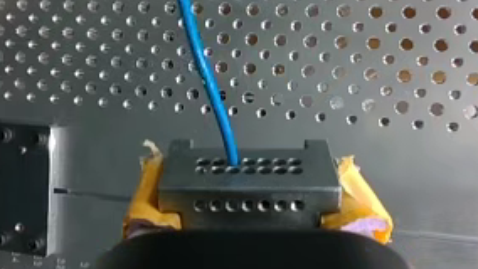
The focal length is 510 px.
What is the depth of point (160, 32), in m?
0.359
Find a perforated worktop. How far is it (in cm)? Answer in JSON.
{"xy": [403, 15], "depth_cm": 31.9}
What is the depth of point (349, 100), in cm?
32.9
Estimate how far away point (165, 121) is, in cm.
36.1
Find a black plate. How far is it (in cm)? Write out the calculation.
Location: (24, 187)
Opposite edges: (17, 250), (22, 124)
Apparent size = sqrt((22 - 17)^2 + (250 - 124)^2) = 126 px
Physical size ≈ 9.7 cm
Distance = focal length * physical size / apparent size = 510 * 9.7 / 126 = 39.3 cm
